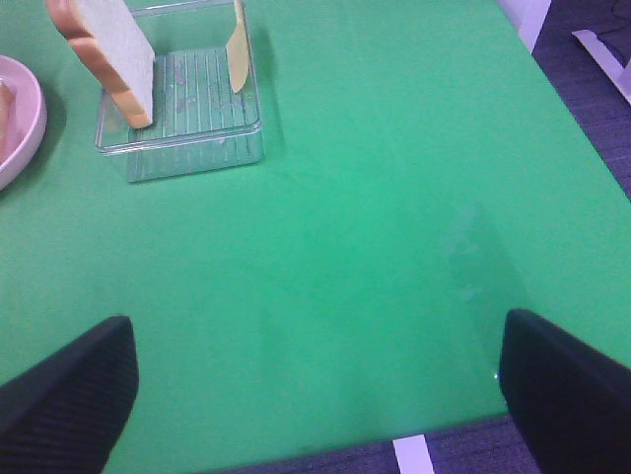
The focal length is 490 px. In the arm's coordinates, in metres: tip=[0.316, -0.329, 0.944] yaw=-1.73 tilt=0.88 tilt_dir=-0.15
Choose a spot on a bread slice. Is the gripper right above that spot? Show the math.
Bread slice: pixel (100, 29)
Where the gripper would land: (313, 438)
Gap right in the picture: about -0.165 m
Gap up in the picture: about 0.292 m
Picture right, in the arm's axes = (cos(yaw), sin(yaw)) = (cos(-1.73), sin(-1.73)) = (-0.159, -0.987)
Picture up, in the arm's axes = (-sin(yaw), cos(yaw)) = (0.987, -0.159)
Move = gap right * picture right + gap up * picture up = -0.165 * (-0.159, -0.987) + 0.292 * (0.987, -0.159) = (0.314, 0.116) m
New position = tip + move = (0.316, -0.329) + (0.314, 0.116) = (0.630, -0.213) m
Length of the move = sqrt(0.314^2 + 0.116^2) = 0.335 m
Lined up (within 0.02 m)? 0.335 >= 0.02, so no
